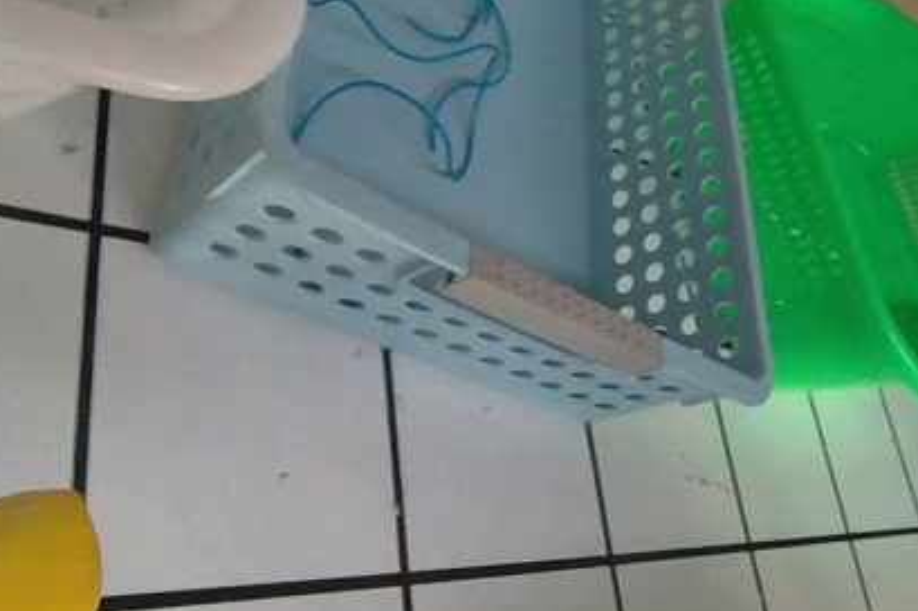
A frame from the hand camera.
Is the light blue basket at (649, 266) located left or right of the gripper in the camera view? Answer: right
would the gripper's fingertips end up beyond the light blue basket at (649, 266) after going 10 cm forward? True or false? Answer: False.
